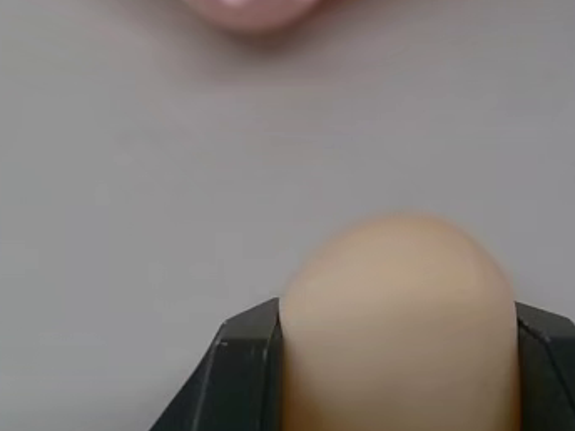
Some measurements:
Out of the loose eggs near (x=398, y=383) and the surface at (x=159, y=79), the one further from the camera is the surface at (x=159, y=79).
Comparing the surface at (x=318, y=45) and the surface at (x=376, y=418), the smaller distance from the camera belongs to the surface at (x=376, y=418).
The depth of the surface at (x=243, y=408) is 3 inches.
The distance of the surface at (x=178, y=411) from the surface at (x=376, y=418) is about 1 inch.
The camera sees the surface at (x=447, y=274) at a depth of 3 inches.
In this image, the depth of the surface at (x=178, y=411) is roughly 3 inches.
